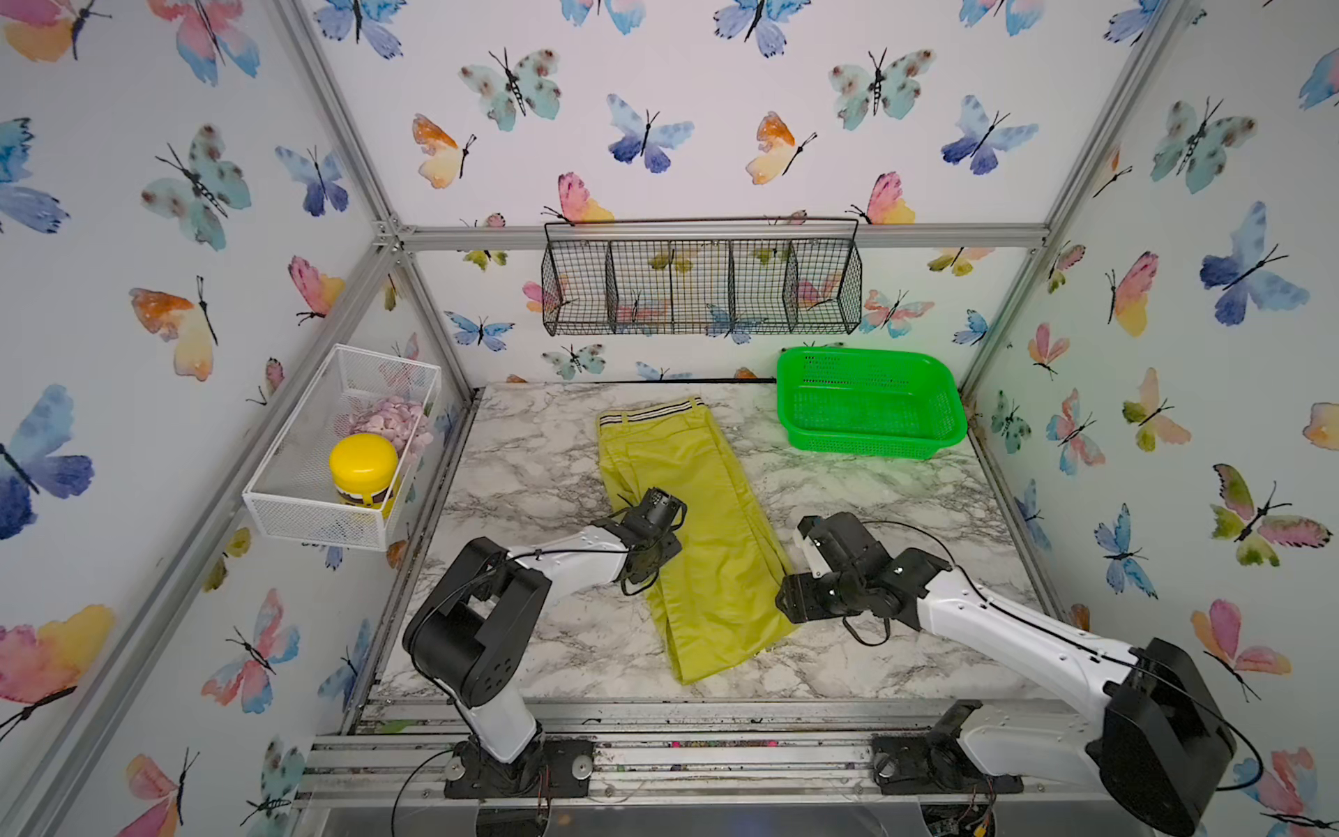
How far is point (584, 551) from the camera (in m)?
0.60
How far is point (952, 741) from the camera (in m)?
0.65
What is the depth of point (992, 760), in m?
0.61
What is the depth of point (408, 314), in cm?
104.3
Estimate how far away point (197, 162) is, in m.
0.62
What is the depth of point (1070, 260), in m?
0.93
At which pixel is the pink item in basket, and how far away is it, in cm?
(401, 420), 70.1 cm
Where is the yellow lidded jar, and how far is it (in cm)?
(362, 466), 64.3 cm
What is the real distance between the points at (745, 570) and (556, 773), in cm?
42.0
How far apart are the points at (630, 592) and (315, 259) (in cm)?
72.1
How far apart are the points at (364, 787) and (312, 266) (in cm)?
76.4
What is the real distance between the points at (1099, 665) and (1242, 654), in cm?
37.9
